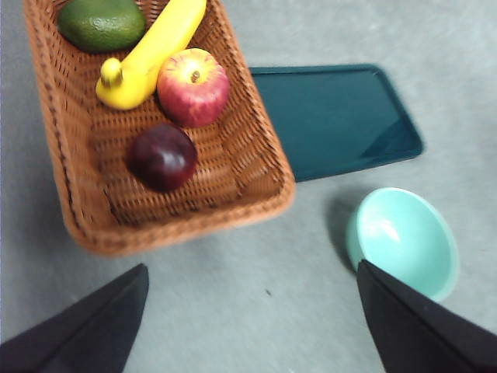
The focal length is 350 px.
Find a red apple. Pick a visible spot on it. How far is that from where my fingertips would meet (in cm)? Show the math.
Where the fingertips would meet: pixel (257, 271), depth ≈ 12.3 cm
Red apple: pixel (192, 87), depth ≈ 32.7 cm
Ahead = object depth - fingertip depth = 32.7 - 12.3 = 20.4 cm
Right of the fingertips ≈ -5.8 cm
Down from the fingertips ≈ -12.2 cm
Distance = √(ahead² + right² + down²) = √(20.4² + (-5.8)² + (-12.2)²) = 24.5 cm
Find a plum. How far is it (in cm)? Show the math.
Position in the image: (161, 158)
Edge pixels: (139, 134), (185, 180)
Span in the image = √((185 - 139)² + (180 - 134)²) = 65 px
True span ≈ 5.5 cm
Distance from the camera = focal length · true span / span in the image = 350 · 5.5 / 65 = 29.6 cm
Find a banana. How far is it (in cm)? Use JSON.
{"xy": [151, 50], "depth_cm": 34.7}
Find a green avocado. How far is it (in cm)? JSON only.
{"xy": [102, 23], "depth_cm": 34.3}
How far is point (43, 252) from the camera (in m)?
0.297
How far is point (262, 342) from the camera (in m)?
0.329
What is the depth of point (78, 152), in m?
0.295
